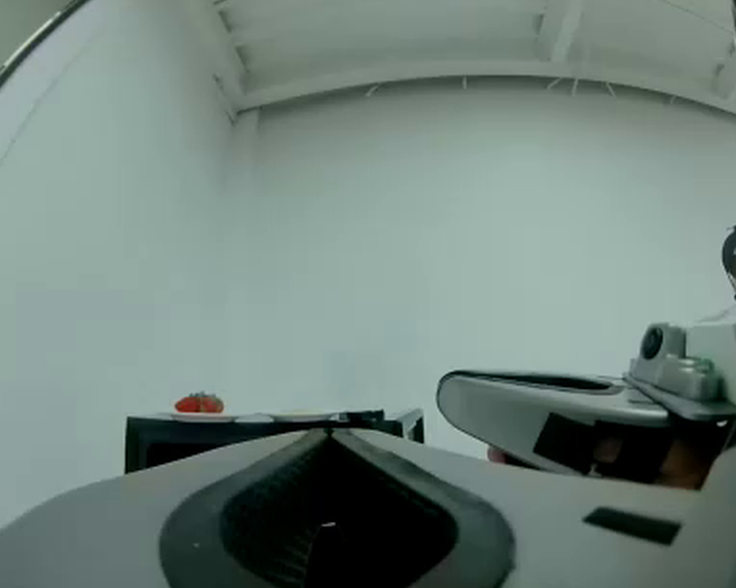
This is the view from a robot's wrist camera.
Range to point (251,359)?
approx. 115.6 cm
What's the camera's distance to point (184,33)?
approx. 94.8 cm
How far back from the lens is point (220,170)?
approx. 133.0 cm
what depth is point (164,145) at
approx. 89.6 cm
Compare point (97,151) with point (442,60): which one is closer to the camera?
point (97,151)
